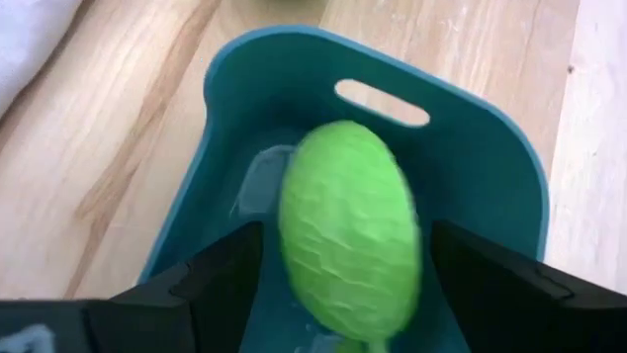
Prompt: please estimate depth for the spot at (197, 232)
Response: 11.9 centimetres

Prompt: What's the depth of the spot at (138, 129) in this frame?
Response: 13.1 centimetres

Prompt: Give me the depth of the spot at (464, 57).
Response: 16.9 centimetres

Prompt: I need the actual distance from the spot at (138, 129) to the spot at (90, 45), not the on-screen one.
Response: 4.2 centimetres

Prompt: Tell me the distance between the spot at (464, 57) and the spot at (197, 232).
Response: 15.8 centimetres

Prompt: Say the depth of the spot at (415, 280).
Response: 9.0 centimetres

Prompt: Compare the depth of the spot at (90, 45) and the spot at (307, 253). Which is farther?
Response: The spot at (90, 45)

